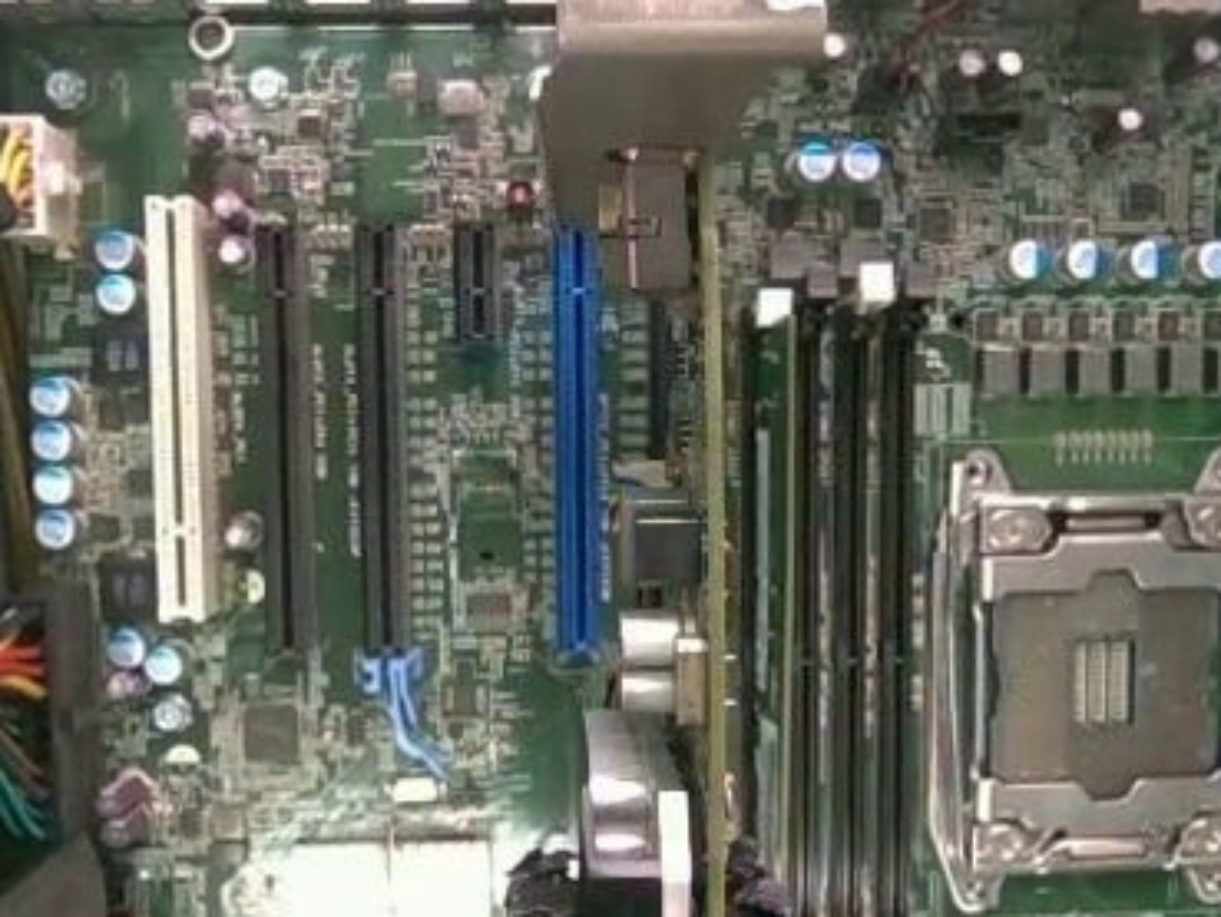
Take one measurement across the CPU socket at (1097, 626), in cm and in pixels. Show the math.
True size ≈ 8.5 cm
Opposite edges: (1096, 493), (1101, 873)
Size in pixels = √((1101 - 1096)² + (873 - 493)²) = 380 px
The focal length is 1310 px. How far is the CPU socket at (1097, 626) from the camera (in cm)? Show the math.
Depth = focal length × true size / size in pixels = 1310 × 8.5 / 380 = 29.3 cm
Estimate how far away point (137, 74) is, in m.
0.27
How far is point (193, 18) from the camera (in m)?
0.27
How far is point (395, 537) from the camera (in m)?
0.28
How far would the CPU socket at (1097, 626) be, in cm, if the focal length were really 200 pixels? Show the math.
Depth = focal length × true size / size in pixels = 200 × 8.5 / 380 = 4.5 cm
